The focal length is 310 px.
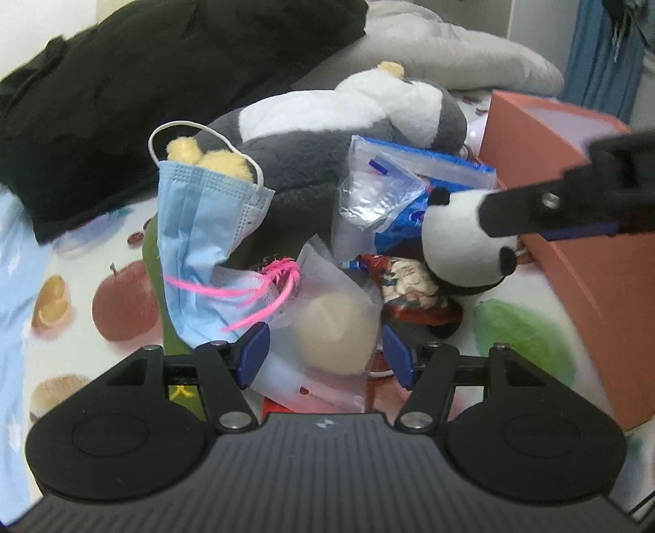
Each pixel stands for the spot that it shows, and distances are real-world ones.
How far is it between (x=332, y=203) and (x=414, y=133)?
0.131 meters

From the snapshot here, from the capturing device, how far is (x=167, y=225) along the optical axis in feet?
0.546

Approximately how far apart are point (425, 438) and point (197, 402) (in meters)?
0.141

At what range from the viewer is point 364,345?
17.9 cm

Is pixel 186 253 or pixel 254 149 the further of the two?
pixel 254 149

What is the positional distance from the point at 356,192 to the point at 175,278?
128 mm

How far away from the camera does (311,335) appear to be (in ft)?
0.554

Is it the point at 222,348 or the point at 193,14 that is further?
the point at 193,14

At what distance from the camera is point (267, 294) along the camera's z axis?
0.576 feet

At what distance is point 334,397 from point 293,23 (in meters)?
0.414

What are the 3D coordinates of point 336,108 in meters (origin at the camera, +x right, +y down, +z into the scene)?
(0.008, -0.124, 0.233)

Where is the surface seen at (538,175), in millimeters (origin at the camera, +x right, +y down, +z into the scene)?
(202, -79, 235)

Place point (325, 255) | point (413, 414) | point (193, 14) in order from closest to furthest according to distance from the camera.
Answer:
point (413, 414) → point (325, 255) → point (193, 14)

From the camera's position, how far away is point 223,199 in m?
0.173

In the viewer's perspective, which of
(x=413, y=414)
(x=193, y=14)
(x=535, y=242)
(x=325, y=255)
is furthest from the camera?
(x=193, y=14)

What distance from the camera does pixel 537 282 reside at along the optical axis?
0.791 feet

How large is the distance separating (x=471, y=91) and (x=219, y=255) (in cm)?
68.3

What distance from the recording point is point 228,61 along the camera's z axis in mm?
308

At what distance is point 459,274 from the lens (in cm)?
15.6

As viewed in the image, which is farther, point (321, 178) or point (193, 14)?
point (193, 14)

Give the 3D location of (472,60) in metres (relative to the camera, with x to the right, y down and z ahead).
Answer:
(0.295, -0.403, 0.476)

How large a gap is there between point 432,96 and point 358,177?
160 mm

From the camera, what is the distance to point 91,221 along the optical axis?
0.974 ft
